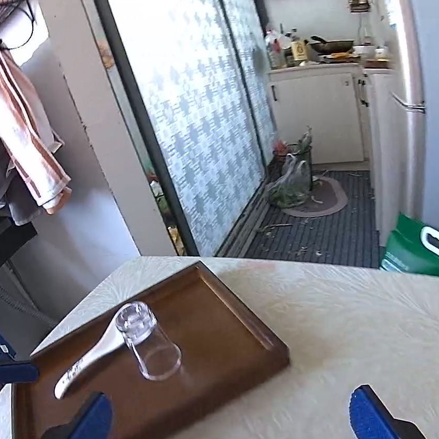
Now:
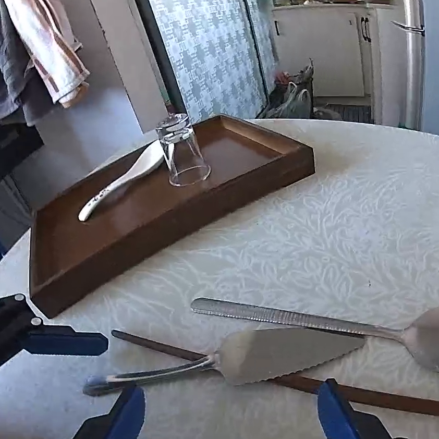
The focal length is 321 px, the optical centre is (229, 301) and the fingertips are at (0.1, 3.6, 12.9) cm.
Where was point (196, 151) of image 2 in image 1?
[164, 335]
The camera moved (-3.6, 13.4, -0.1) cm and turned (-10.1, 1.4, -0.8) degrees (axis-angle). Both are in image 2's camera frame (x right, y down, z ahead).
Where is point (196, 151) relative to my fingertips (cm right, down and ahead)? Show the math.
Same point in image 1: (164, 335)
Lens distortion: too large to triangulate
Estimated depth: about 29.1 cm
Right of the camera: about -3.3 cm
Down from the camera: about -14.7 cm
From the fingertips = (right, down, depth) - fingertips = (-3.3, -14.7, 29.1) - (0.1, 3.6, 12.9) = (-3.4, -18.3, 16.2) cm
If I closed now, would that point be between the fingertips? no
